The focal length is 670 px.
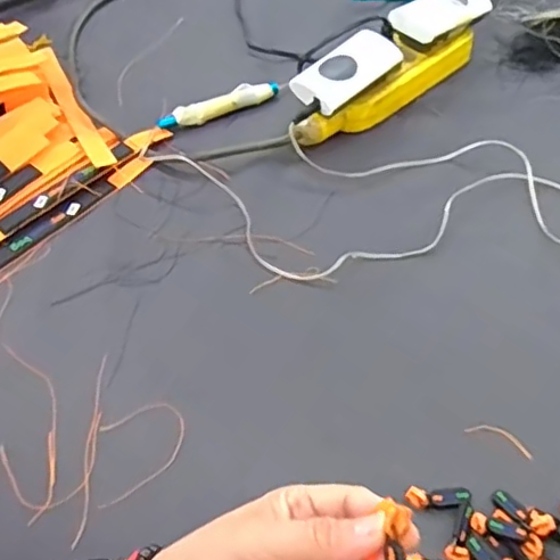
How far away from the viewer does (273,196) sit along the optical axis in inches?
22.74

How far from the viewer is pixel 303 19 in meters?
0.749

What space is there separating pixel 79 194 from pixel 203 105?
0.147m

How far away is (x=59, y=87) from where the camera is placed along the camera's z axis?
25.82 inches

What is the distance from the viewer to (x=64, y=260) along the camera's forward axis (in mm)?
545

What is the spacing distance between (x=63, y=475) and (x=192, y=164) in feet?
0.938

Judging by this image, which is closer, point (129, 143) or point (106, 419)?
point (106, 419)

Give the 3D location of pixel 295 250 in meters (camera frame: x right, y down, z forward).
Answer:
(0.012, -0.023, 0.542)

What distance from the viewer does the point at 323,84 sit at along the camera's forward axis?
591 millimetres

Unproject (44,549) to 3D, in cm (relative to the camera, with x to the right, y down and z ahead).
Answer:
(-14.4, 16.5, 40.8)

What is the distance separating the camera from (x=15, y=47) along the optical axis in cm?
65.2

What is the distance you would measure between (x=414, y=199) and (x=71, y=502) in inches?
13.81

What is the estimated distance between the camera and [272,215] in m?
0.564

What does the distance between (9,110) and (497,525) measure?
1.734 feet

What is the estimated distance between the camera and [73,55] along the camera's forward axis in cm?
71.7

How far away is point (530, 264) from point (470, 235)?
0.051m

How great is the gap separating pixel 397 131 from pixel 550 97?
14.9 centimetres

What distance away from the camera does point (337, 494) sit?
32.5 centimetres

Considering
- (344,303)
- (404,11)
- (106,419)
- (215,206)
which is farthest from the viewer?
(404,11)

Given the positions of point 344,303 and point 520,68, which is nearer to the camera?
point 344,303

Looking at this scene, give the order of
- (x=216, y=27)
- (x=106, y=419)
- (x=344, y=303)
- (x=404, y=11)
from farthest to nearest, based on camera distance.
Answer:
(x=216, y=27) → (x=404, y=11) → (x=344, y=303) → (x=106, y=419)

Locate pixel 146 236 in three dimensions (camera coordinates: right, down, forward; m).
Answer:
(-0.112, -0.037, 0.561)

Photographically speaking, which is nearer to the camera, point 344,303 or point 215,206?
point 344,303
